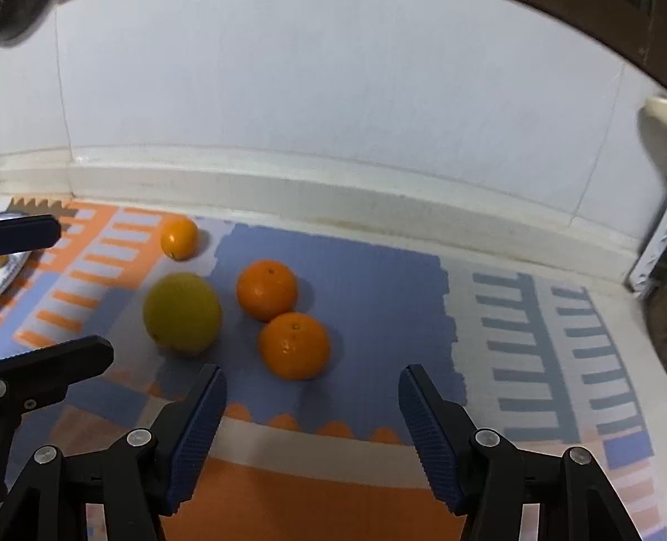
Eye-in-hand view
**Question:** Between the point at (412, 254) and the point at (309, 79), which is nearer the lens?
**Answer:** The point at (309, 79)

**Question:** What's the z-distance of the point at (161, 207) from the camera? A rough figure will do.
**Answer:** 32 cm

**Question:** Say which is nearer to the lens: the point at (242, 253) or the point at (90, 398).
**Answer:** The point at (90, 398)

